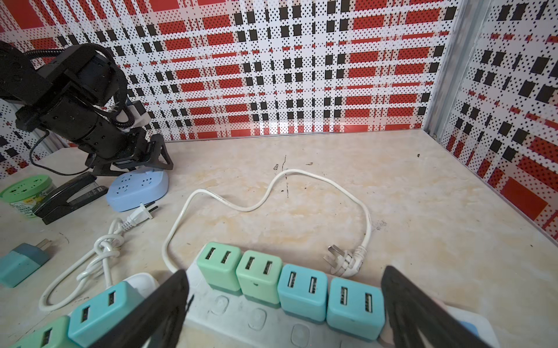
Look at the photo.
- Is the blue block at x=139, y=188 most distant from the right or left edge of the photo?
= right
- Suppose the frame gets spun around a half turn. Would the blue block at x=139, y=188 then be to the left or right of the white power strip at x=230, y=313?
= right
- If the items were numbered upward starting from the bottom of the picture, which of the blue block at x=139, y=188 or the white power strip at x=230, y=313 gets the larger number?
= the blue block
